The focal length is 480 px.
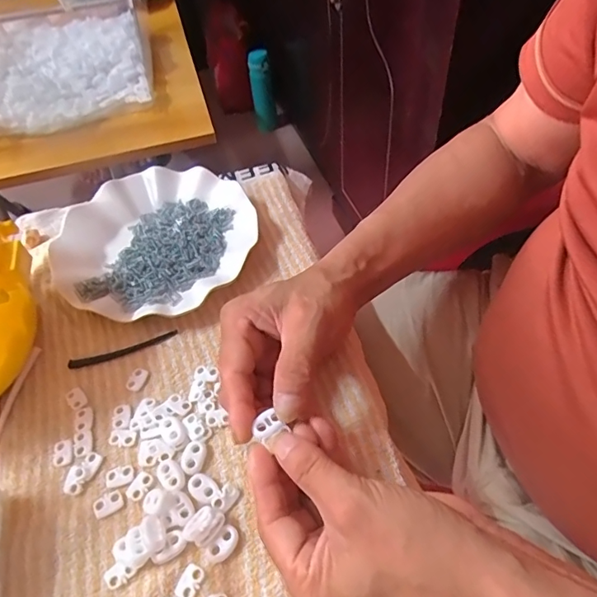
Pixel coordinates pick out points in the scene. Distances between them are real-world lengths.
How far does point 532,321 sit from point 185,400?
0.249m

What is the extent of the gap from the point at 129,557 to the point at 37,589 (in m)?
0.058

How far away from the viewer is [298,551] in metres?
0.241

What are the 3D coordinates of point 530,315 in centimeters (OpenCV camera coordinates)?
(15.8, 1.2, 32.4)

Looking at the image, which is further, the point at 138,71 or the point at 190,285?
the point at 138,71

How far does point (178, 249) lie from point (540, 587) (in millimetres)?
352

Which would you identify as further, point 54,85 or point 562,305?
point 54,85

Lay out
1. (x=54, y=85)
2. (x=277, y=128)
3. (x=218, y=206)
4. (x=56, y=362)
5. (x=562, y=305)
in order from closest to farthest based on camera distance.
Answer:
(x=562, y=305) < (x=56, y=362) < (x=218, y=206) < (x=54, y=85) < (x=277, y=128)

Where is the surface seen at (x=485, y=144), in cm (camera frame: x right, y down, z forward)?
(16.2, -13.3, 41.2)

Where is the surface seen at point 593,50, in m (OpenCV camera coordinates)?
(0.172, -0.144, 0.277)

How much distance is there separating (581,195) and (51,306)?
40.9cm

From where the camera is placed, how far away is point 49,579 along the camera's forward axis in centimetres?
28.7

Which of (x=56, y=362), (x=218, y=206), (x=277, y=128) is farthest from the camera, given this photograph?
(x=277, y=128)

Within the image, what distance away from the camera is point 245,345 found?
296 millimetres

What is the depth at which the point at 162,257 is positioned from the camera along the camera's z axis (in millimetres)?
425

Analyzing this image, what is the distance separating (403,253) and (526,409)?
13.9cm

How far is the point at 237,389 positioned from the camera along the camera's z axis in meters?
0.288

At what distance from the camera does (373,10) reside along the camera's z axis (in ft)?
2.039

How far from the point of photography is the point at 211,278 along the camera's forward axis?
40.9 cm

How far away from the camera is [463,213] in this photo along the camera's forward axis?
1.287 ft

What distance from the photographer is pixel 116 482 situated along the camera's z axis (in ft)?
1.046

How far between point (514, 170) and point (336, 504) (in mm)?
321

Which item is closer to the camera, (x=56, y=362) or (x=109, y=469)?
(x=109, y=469)
